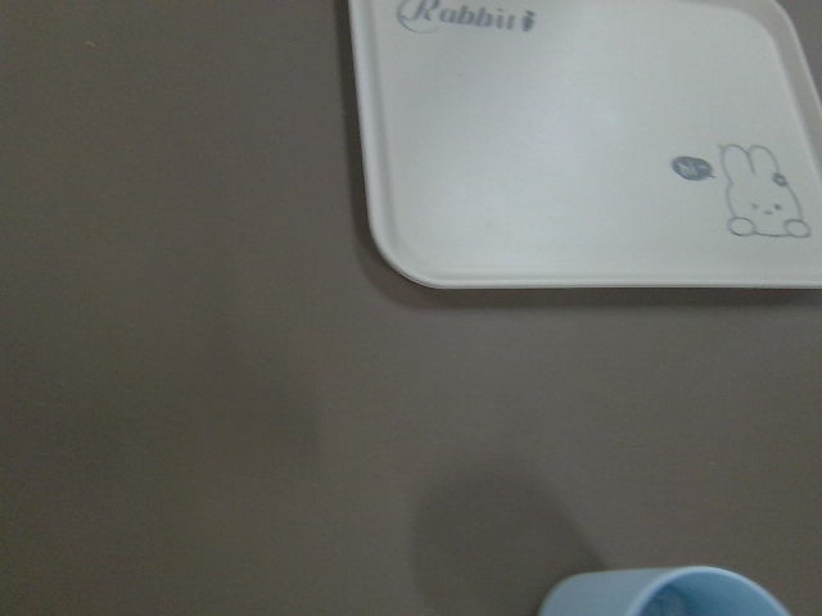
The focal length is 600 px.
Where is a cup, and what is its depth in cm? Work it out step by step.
Position in the image: (686, 590)
Edges: (552, 590), (766, 590)
Span in pixels = 766 - 552 = 214 px
Real span ≈ 8.1 cm
Distance = focal length * real span / span in pixels = 600 * 8.1 / 214 = 22.7 cm
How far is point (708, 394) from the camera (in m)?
0.319
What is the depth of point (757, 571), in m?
0.295
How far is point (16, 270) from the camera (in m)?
0.250
